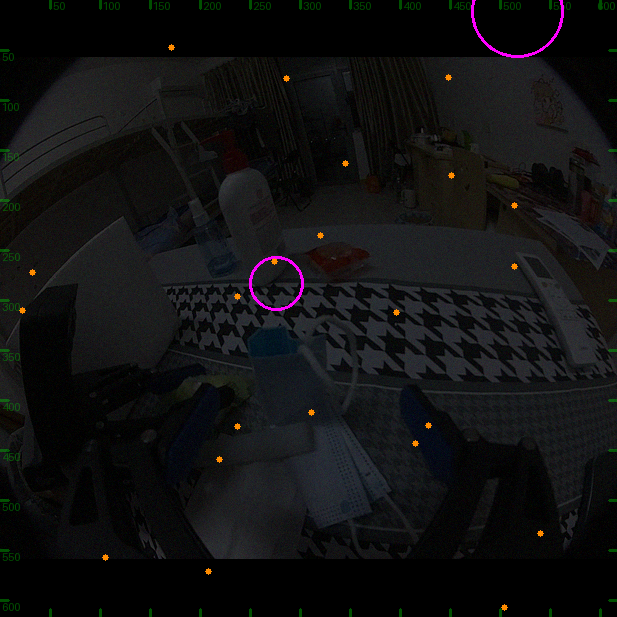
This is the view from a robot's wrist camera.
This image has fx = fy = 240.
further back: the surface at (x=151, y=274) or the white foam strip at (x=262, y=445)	The surface at (x=151, y=274).
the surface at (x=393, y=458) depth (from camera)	13.2 cm.
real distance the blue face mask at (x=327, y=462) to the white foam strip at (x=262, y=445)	4.6 cm.
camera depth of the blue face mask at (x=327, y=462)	12.9 cm.
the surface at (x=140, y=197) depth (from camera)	191.6 cm.
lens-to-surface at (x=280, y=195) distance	308.0 cm.
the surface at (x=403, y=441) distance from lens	13.8 cm.
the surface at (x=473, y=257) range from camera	26.0 cm.
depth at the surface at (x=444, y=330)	19.4 cm.
